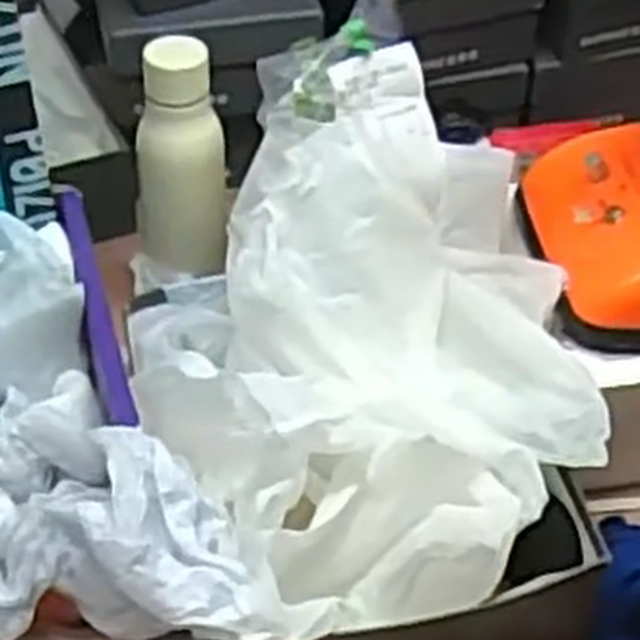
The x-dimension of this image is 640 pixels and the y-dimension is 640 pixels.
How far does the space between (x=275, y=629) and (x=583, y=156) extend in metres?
0.417

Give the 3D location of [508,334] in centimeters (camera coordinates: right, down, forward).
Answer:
(12.4, 1.0, 82.2)

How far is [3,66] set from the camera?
807 mm

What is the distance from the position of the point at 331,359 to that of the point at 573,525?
7.42 inches

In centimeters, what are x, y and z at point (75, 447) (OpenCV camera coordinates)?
(-15.5, 8.1, 76.9)

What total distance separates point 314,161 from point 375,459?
8.23 inches

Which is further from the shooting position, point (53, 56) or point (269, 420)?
point (53, 56)

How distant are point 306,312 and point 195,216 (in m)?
0.165

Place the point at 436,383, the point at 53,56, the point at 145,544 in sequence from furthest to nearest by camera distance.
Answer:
the point at 53,56, the point at 436,383, the point at 145,544

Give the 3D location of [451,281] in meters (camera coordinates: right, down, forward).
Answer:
(0.088, -0.026, 0.839)

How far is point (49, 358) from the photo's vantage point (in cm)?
84.0

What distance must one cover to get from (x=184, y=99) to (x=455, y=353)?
273mm

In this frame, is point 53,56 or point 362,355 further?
point 53,56

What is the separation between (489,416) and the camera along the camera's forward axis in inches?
30.91

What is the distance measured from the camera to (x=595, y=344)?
84.8cm

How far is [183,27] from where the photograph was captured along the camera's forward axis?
1.008m

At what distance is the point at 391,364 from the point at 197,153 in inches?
9.08

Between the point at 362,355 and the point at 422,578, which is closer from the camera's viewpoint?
the point at 422,578

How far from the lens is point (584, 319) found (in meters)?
0.842

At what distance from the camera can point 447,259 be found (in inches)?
33.36

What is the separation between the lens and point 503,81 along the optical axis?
1.129m

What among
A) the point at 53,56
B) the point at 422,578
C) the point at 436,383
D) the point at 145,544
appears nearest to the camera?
the point at 145,544

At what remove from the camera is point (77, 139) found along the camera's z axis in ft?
3.585
